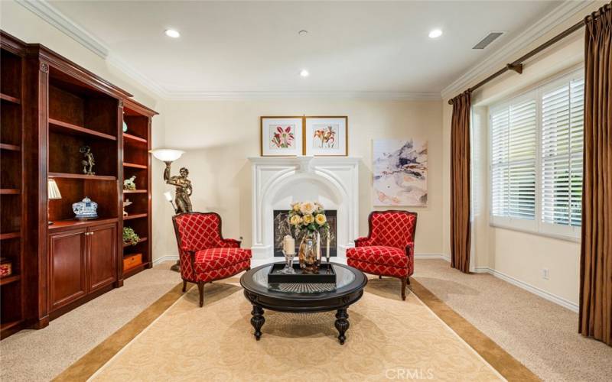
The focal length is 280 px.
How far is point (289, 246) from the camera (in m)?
2.797
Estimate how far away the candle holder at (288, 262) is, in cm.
280.3
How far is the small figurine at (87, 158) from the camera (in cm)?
351.8
